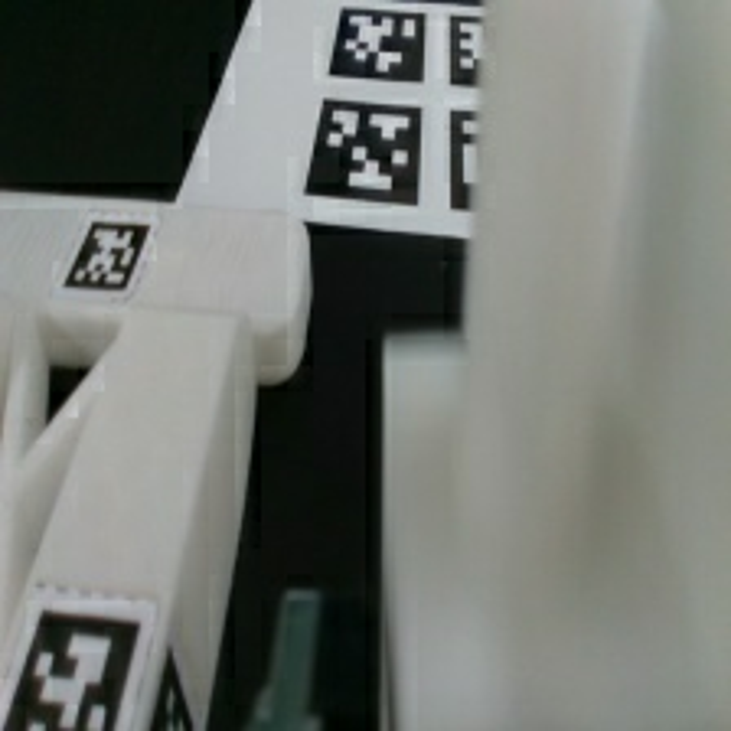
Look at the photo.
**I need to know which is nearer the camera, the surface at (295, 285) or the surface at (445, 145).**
The surface at (295, 285).

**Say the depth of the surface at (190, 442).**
120 millimetres.

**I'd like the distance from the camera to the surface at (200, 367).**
131 millimetres.

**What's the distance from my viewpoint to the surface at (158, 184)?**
221 millimetres.

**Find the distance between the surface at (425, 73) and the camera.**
265 millimetres.

